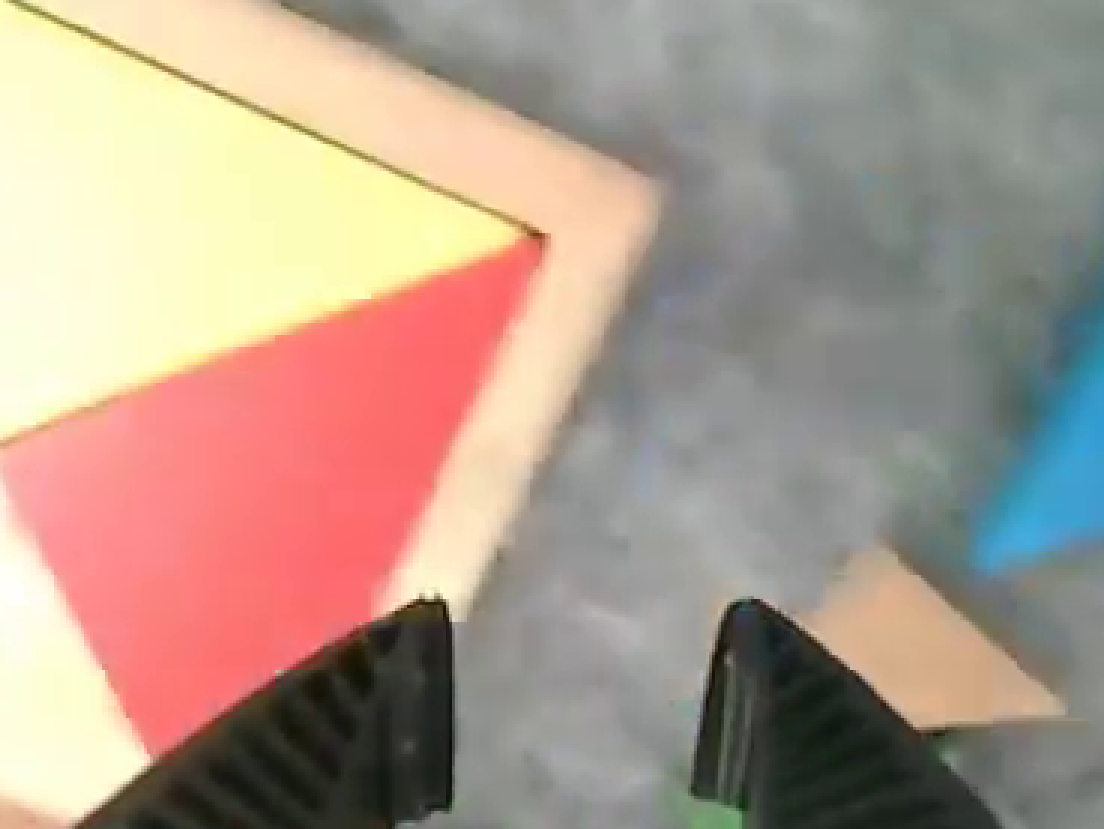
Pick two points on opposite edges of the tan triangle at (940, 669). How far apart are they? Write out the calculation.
Actual span ≈ 3.0 cm
Opposite edges: (834, 574), (999, 722)
Apparent span = √((999 - 834)² + (722 - 574)²) = 222 px
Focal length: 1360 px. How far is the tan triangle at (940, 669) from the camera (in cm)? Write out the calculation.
Distance from the camera = focal length × actual span / apparent span = 1360 × 3.0 / 222 = 18.4 cm
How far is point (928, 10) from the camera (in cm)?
15.5
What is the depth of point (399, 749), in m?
0.112
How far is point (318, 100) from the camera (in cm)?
14.9
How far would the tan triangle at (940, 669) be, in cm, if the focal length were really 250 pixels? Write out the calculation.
Distance from the camera = focal length × actual span / apparent span = 250 × 3.0 / 222 = 3.4 cm
